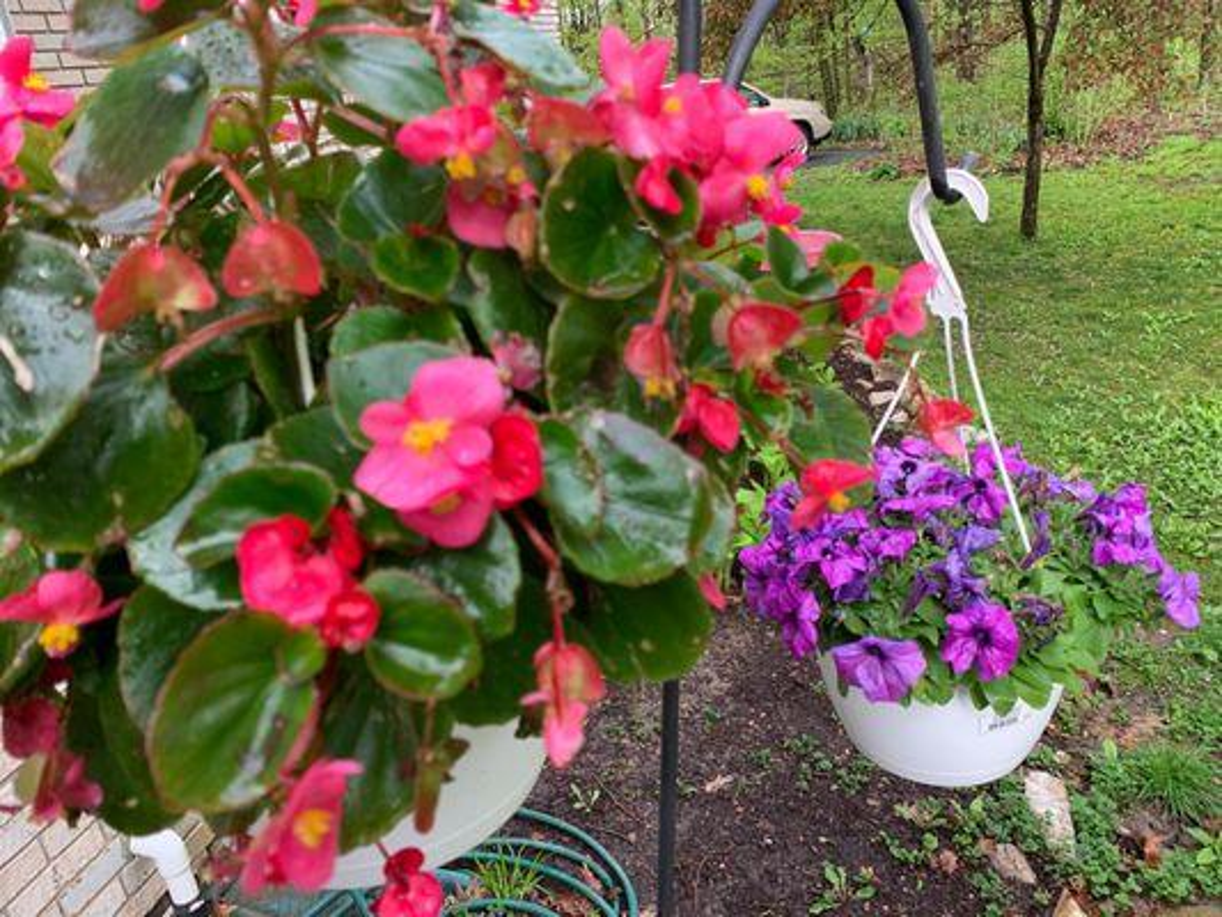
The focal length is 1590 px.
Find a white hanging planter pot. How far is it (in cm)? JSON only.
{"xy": [938, 734], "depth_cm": 159.3}
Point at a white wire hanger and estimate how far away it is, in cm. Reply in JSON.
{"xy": [950, 317], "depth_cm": 146.6}
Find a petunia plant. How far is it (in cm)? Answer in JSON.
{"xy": [959, 571], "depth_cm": 161.4}
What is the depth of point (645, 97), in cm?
100.0
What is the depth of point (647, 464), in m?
0.954
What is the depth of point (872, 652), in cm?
154.9
